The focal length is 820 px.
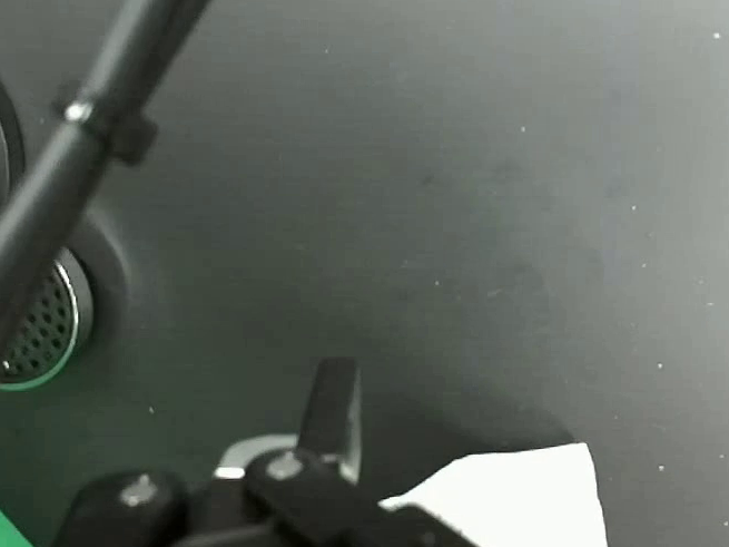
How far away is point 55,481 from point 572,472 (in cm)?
30.1

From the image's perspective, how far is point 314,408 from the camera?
0.446 feet

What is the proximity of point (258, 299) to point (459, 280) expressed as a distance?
0.107 meters

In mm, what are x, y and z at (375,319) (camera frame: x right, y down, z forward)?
(6, 24, 425)

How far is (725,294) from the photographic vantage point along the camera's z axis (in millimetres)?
382

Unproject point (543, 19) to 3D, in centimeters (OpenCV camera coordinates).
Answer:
(8.3, -11.7, 37.5)

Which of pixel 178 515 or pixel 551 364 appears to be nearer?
pixel 178 515

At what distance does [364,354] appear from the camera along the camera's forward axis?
0.431 m

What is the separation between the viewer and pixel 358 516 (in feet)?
0.321

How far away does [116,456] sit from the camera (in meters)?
0.480

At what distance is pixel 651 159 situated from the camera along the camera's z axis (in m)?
0.376

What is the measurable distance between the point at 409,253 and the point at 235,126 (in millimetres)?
108

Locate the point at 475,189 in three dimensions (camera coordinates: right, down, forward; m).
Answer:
(0.055, -0.041, 0.398)

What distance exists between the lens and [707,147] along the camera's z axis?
14.55 inches

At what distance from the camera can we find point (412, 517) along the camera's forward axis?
9.7cm

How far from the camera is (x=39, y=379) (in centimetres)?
43.6

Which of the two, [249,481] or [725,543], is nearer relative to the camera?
[249,481]

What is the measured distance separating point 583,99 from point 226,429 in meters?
0.259

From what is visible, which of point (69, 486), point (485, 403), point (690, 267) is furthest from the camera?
point (69, 486)

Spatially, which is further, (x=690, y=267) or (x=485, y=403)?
(x=485, y=403)

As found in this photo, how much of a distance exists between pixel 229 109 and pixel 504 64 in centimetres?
13.9

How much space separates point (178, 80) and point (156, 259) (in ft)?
0.308

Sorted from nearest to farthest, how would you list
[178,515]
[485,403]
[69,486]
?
[178,515] → [485,403] → [69,486]
